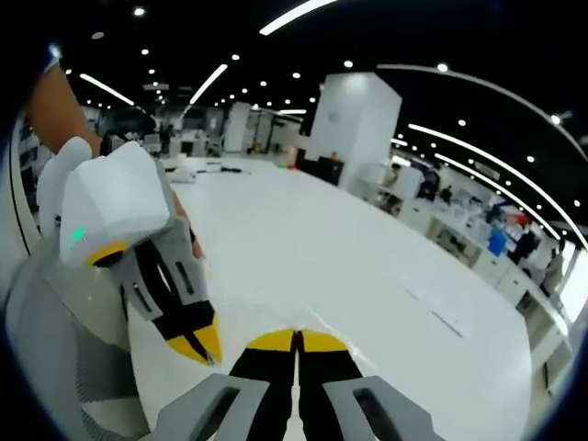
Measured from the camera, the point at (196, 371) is eighteen centimetres away.
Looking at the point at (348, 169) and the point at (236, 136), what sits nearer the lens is the point at (348, 169).
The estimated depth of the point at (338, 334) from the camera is twenty-nine centimetres.
